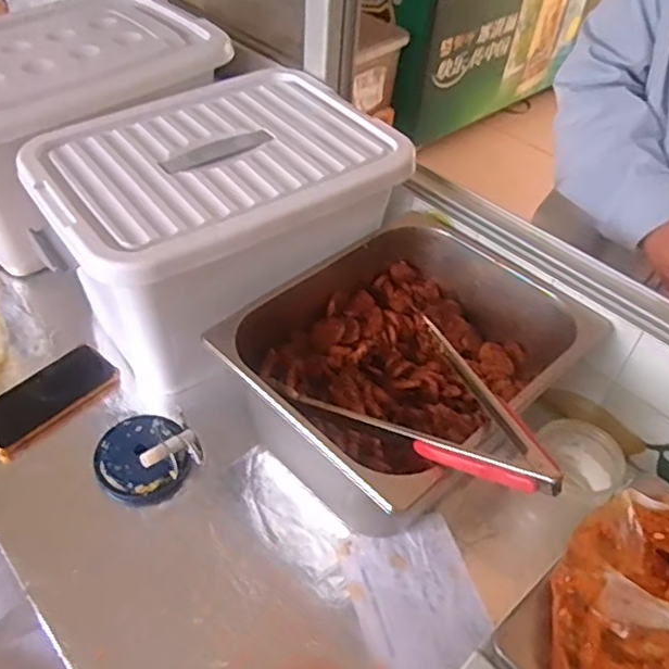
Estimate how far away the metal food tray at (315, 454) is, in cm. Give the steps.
Endpoints: (298, 477), (592, 310)
True span ≈ 35.5 cm
Apparent span = sqrt((592 - 298)^2 + (477 - 310)^2) = 338 px
Focal length ≈ 650 px
Depth = focal length * true span / apparent span = 650 * 35.5 / 338 = 68.3 cm
